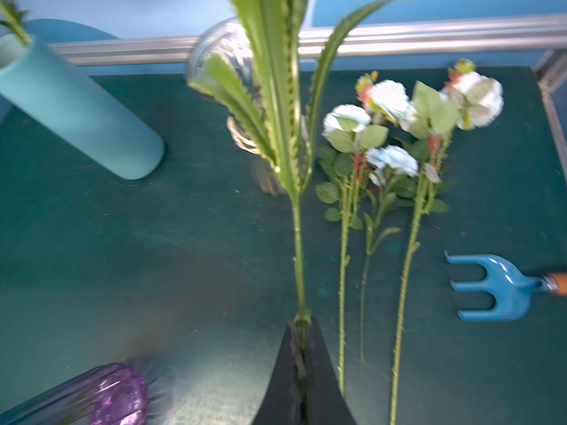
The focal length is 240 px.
Query: distance camera pixel [468, 200]
(in centimeters) Leave out the unit.
Result: 34.1
Query: Any idea how far pixel [71, 173] is from pixel [280, 271]? (in centimeters) Leave out the unit.
Result: 47.5
Query: Of pixel [71, 173] and pixel [330, 344], which sits deeper in the scene?
Result: pixel [71, 173]
Query: What's the distance from my viewpoint to pixel [442, 126]? (in centimeters) Leave out the unit.
Result: 32.8
Query: Pixel [468, 200] from pixel [330, 344], distance? (in centimeters) Leave out the unit.
Result: 28.1
Query: what is distance of pixel [370, 124] to the camera
(in centimeters) Leave out the unit.
Result: 35.7
